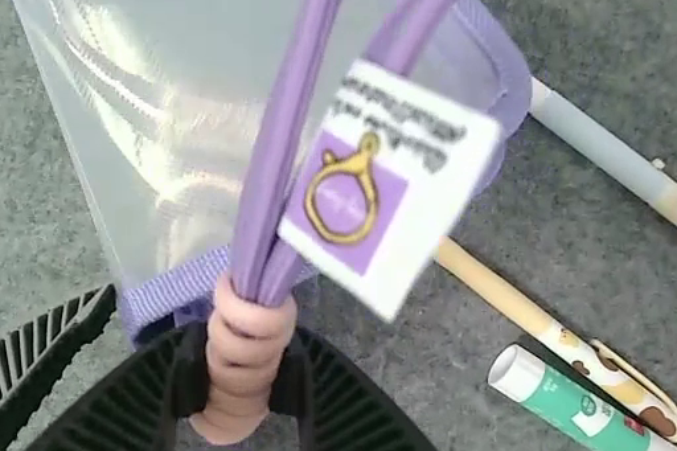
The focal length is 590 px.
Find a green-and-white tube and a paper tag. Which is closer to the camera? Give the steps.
Green-and-white tube: pixel (618, 438), depth ≈ 23.0 cm
Paper tag: pixel (394, 165), depth ≈ 8.6 cm
Compare the depths: 8.6 < 23.0
Closer: paper tag
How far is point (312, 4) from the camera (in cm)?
10.0
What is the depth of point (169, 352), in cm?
11.9
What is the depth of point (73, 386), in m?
0.277
